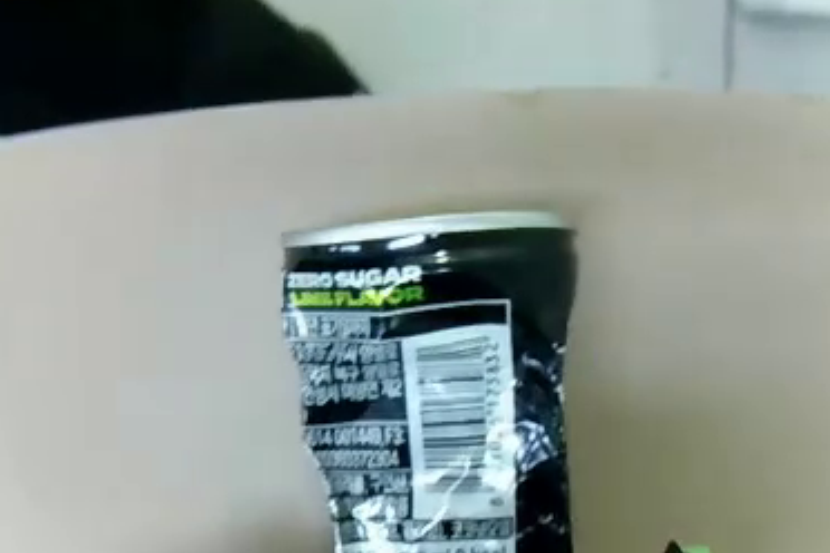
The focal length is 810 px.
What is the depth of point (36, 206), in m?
0.138
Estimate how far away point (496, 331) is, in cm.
11.0
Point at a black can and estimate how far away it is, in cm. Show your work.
Location: (438, 534)
Opposite edges: (334, 531), (571, 530)
Size in pixels = √((571 - 334)² + (531 - 530)²) = 237 px
True size ≈ 3.4 cm
Depth = focal length × true size / size in pixels = 810 × 3.4 / 237 = 11.6 cm
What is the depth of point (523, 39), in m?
0.849
